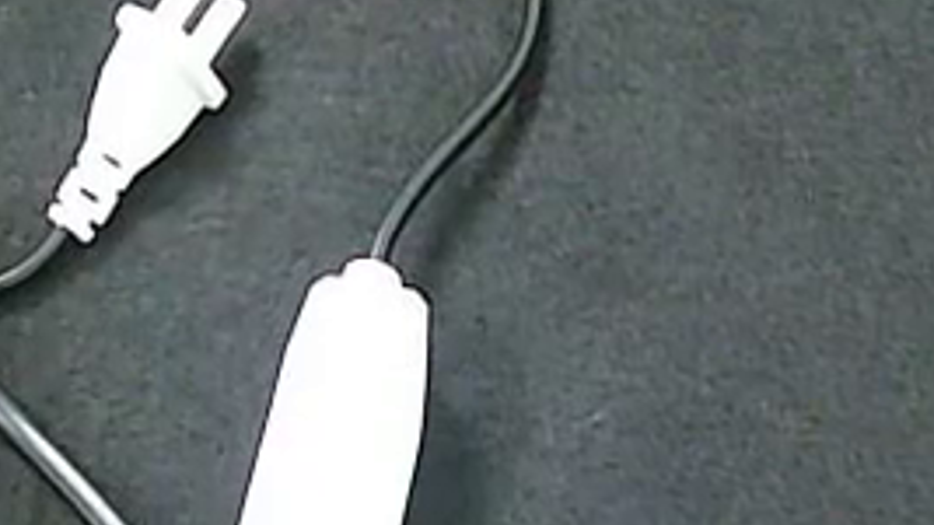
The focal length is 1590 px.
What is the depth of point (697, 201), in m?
0.275
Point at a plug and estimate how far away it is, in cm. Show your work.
Pixel: (155, 85)
Opposite edges: (101, 83), (197, 116)
Span in the image = sqrt((197 - 101)**2 + (116 - 83)**2) = 102 px
Actual span ~ 1.7 cm
Depth = focal length * actual span / span in the image = 1590 * 1.7 / 102 = 26.5 cm
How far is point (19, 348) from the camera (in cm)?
26.6
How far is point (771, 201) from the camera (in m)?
0.275
